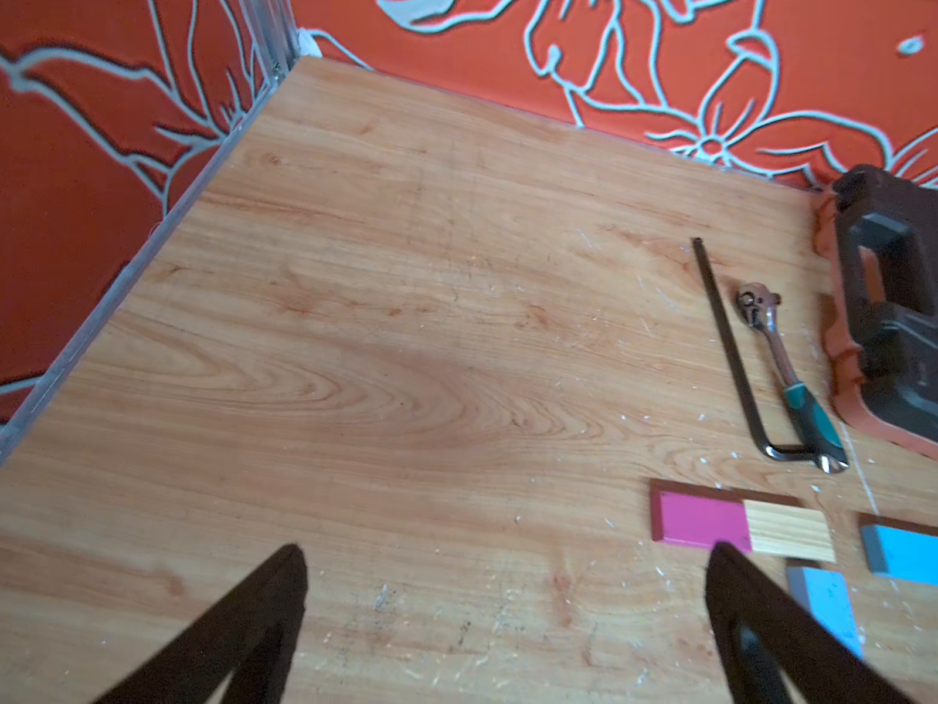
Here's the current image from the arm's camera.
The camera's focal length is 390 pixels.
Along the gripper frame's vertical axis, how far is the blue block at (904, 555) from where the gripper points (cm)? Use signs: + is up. -15.4
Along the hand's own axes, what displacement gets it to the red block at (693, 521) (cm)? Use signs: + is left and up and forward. (-12.0, -12.2, 11.3)
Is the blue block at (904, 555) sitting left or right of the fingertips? right
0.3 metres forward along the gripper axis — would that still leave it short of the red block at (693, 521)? no
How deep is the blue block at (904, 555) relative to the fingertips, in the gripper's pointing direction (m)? 0.113
